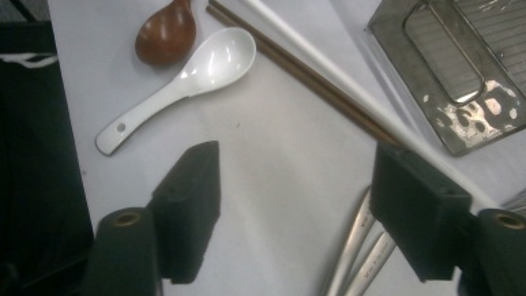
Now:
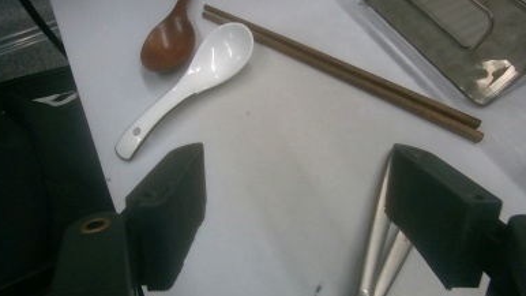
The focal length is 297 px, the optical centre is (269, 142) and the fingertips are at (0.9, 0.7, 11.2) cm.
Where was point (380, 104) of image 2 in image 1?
[366, 138]
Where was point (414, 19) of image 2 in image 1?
[412, 58]
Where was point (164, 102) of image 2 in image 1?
[154, 101]
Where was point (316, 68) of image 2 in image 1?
[312, 90]
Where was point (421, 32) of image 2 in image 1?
[416, 72]
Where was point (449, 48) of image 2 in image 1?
[437, 94]
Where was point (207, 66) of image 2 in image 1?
[204, 69]
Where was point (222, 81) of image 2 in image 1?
[218, 87]
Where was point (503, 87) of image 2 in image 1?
[478, 144]
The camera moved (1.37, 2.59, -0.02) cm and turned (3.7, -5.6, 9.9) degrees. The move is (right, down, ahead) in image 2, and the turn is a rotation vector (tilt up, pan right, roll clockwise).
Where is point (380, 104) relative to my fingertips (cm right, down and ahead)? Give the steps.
In image 1: (366, 138)
Lens distortion: small
With the camera's turn undone = (366, 138) rotated by (-3.7, 5.6, -9.9) degrees = (399, 138)
Disparity in y = 138 - 104 = 34 px
Pixels from centre = 138 - 142 = -4 px
Depth = (focal length * move down - pixels from centre * move ahead) / disparity = (297 * 2.59 - (-4) * (-0.02)) / 34 = (769.23 - 0.08) / 34 = 769.15 / 34 = 22.6 cm
Right of the camera = (x - centre x) * depth / focal length = (380 - 269) * 22.6 / 297 = 8.4 cm
Down from the camera = (y - centre y) * depth / focal length = (104 - 142) * 22.6 / 297 = -2.9 cm
From the fingertips = (right, down, depth) - fingertips = (8.4, -2.9, 22.6) - (0.9, 0.7, 11.2) = (7.5, -3.6, 11.4) cm
Would the fingertips close on that exact spot? no
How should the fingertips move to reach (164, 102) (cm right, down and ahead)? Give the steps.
In image 1: (154, 101)
Lens distortion: small
With the camera's turn undone = (154, 101) rotated by (-3.7, 5.6, -9.9) degrees = (183, 138)
Disparity in y = 138 - 102 = 36 px
Pixels from centre = 138 - 142 = -4 px
Depth = (focal length * move down - pixels from centre * move ahead) / disparity = (297 * 2.59 - (-4) * (-0.02)) / 36 = (769.23 - 0.08) / 36 = 769.15 / 36 = 21.4 cm
Right of the camera = (x - centre x) * depth / focal length = (164 - 269) * 21.4 / 297 = -7.6 cm
Down from the camera = (y - centre y) * depth / focal length = (102 - 142) * 21.4 / 297 = -2.9 cm
From the fingertips = (right, down, depth) - fingertips = (-7.6, -2.9, 21.4) - (0.9, 0.7, 11.2) = (-8.5, -3.6, 10.2) cm
Would the fingertips close on that exact spot? no
